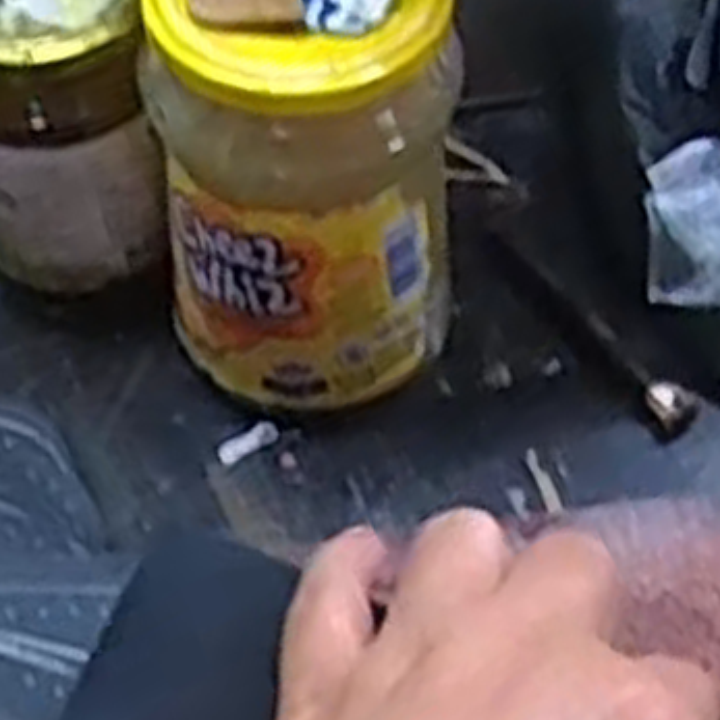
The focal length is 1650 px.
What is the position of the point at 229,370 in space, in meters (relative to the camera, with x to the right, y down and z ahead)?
(-0.035, 0.002, 0.461)

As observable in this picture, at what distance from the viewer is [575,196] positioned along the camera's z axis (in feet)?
1.66

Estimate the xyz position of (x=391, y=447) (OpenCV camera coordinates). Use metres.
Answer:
(0.009, 0.024, 0.470)

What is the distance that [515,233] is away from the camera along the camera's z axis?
0.50 m

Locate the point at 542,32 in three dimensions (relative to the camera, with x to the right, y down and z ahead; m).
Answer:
(0.057, -0.103, 0.511)

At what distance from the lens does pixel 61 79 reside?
413mm

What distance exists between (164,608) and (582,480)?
14.4cm

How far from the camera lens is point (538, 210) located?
1.666 ft

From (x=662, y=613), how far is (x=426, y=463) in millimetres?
85

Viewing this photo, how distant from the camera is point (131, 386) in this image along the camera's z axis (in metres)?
0.48

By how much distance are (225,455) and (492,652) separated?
187mm

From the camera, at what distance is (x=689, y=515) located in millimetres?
430

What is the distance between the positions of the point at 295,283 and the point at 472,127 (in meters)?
0.14

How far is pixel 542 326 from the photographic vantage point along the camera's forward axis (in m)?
0.49

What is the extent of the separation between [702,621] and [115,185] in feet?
0.63

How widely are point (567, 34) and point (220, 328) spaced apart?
6.14 inches

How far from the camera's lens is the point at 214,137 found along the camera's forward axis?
1.298 ft

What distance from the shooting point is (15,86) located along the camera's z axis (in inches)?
16.26
